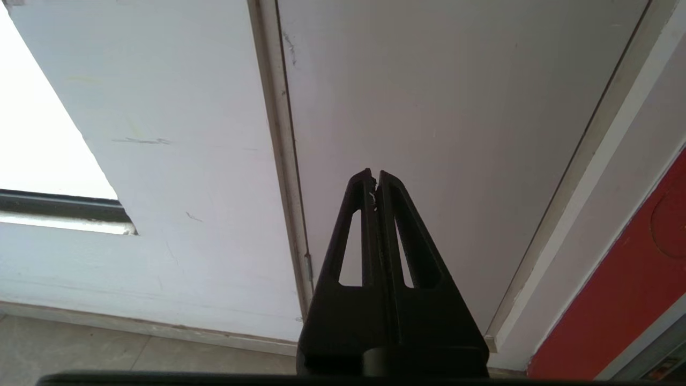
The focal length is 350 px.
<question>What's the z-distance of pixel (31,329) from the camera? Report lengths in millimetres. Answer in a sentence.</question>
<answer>Relative to the camera, pixel (31,329) sits at a depth of 1280 millimetres.</answer>
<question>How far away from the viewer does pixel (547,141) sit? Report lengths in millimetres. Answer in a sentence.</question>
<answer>Along the camera's viewing axis, pixel (547,141) is 600 millimetres out.</answer>
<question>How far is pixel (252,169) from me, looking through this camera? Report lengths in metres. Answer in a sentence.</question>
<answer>Pixel (252,169) has a depth from the camera of 0.690 metres.</answer>
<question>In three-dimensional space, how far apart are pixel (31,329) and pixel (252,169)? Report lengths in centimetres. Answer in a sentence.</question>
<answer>As the crow flies, pixel (31,329) to pixel (252,169) is 127.0 centimetres.</answer>
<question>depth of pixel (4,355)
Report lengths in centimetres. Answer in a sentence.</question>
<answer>The range from the camera to pixel (4,355) is 121.7 centimetres.</answer>
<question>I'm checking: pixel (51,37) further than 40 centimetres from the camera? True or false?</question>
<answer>True.</answer>
